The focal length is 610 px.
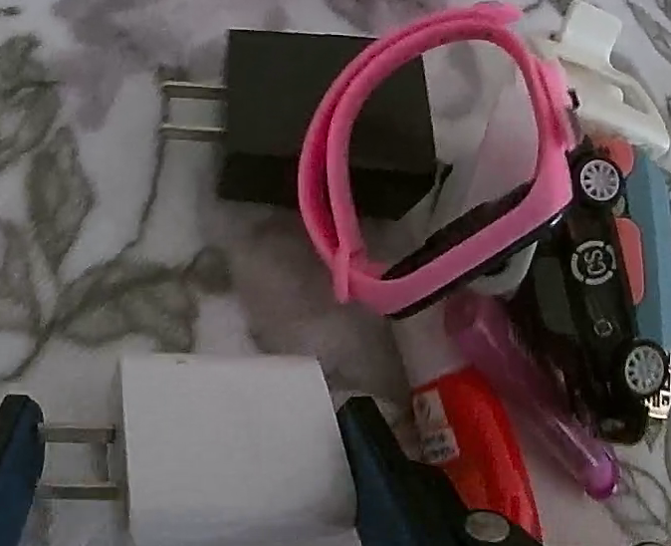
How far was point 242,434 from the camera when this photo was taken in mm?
104

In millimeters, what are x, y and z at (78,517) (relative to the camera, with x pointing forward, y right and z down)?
(123, -56, 57)

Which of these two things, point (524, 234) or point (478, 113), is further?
point (478, 113)

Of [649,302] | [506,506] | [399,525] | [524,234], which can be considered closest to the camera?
[399,525]

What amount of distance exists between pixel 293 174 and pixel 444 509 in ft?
0.276

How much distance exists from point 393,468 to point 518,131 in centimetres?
8.0

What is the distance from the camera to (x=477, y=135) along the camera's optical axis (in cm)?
18.8

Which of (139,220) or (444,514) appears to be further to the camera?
(139,220)

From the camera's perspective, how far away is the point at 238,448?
103 mm

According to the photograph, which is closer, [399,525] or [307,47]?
[399,525]

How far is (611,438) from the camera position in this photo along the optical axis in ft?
0.415

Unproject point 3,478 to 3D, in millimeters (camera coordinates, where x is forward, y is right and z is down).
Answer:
(83, -51, 34)

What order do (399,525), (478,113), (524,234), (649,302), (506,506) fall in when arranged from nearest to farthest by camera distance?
(399,525), (524,234), (506,506), (649,302), (478,113)

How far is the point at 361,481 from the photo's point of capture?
104 millimetres

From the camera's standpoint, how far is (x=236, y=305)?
149 mm

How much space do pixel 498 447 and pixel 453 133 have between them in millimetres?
96

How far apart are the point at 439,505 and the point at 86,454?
0.273 ft

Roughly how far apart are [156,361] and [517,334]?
8.2 cm

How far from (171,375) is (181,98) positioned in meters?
0.086

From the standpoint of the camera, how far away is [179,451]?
9.9 cm

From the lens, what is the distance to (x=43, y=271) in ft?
0.443

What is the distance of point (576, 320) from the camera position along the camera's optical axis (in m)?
0.130

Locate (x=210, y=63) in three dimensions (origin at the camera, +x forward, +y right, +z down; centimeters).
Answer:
(16.5, -3.4, -6.0)
